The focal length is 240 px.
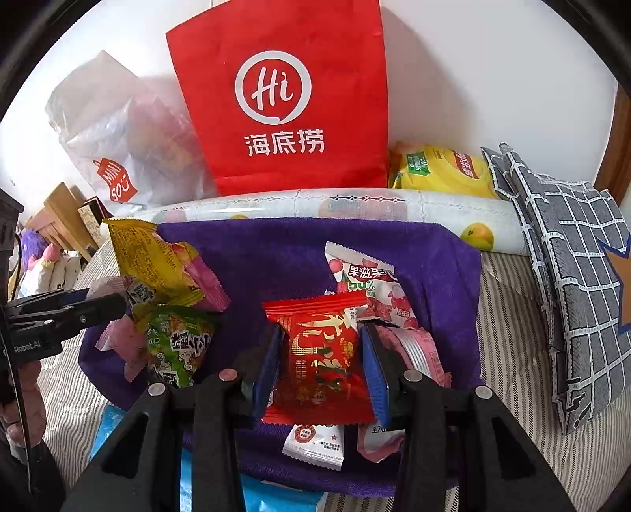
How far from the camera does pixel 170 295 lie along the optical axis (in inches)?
5.79

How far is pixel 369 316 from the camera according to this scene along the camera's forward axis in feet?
0.448

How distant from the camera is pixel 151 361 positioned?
0.133 metres

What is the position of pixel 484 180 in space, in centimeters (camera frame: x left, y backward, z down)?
(-20.8, -24.2, -11.1)

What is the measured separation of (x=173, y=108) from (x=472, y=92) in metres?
0.427

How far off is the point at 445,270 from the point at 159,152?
1.191ft

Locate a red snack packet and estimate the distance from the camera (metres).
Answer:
[320, 355], 0.101 metres

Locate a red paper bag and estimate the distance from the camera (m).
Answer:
[284,102], 0.198 m

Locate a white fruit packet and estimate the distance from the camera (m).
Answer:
[367,280], 0.162 m

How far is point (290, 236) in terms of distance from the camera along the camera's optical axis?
232mm

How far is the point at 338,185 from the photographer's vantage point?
0.849 feet

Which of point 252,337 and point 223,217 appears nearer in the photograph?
point 252,337

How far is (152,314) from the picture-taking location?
14.2 centimetres

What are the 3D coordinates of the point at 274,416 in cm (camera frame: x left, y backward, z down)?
(2.1, -9.3, 6.6)

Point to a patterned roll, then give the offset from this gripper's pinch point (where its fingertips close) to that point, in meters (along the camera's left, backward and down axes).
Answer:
(355, 207), offset (-0.031, -0.091, -0.093)

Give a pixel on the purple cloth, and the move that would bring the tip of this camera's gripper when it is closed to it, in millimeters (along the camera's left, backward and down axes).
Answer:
(442, 268), offset (-97, -50, -36)

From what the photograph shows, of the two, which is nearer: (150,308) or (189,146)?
(150,308)

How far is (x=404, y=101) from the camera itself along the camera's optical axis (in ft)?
0.842

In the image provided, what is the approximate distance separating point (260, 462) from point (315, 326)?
0.093 m

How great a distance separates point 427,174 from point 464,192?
0.048 m

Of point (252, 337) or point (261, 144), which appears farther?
point (261, 144)

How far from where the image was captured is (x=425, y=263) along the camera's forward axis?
0.193 meters
